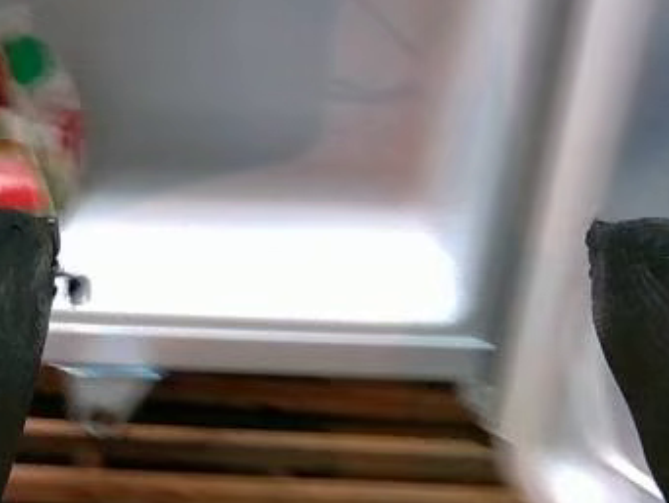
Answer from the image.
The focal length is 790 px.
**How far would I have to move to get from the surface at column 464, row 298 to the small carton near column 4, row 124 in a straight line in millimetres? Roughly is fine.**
257 mm

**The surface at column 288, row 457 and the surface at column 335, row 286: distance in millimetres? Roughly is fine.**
88 mm

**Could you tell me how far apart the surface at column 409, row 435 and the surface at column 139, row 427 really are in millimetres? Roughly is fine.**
127 mm

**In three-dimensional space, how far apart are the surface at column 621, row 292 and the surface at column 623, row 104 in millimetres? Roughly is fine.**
154 mm

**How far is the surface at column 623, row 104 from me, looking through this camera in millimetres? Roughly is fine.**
235 mm

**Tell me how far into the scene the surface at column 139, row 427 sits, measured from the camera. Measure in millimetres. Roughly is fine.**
373 mm

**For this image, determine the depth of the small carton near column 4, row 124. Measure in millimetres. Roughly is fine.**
411 mm

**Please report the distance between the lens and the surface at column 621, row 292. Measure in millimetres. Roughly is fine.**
98 mm

